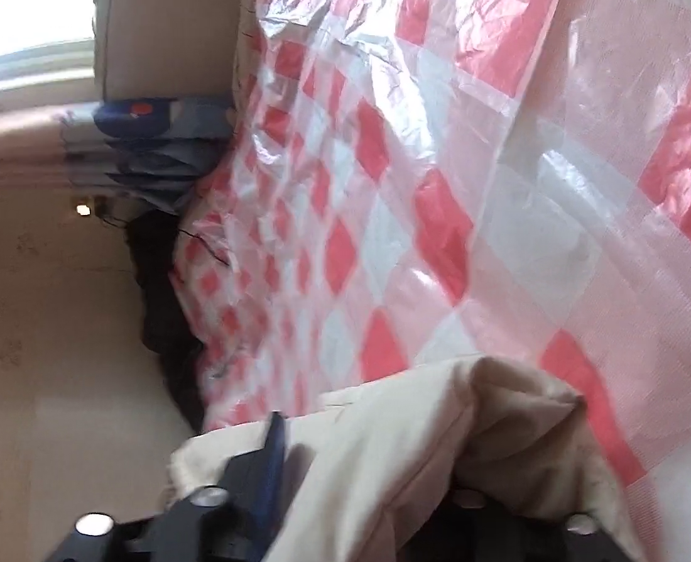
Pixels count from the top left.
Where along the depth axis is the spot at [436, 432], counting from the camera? around 6.5 cm
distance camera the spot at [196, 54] around 80.2 cm
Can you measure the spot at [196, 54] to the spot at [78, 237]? around 80.4 cm
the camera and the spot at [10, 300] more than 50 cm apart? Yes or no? yes
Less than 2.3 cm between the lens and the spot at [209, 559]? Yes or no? no
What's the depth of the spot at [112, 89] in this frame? around 80.1 cm
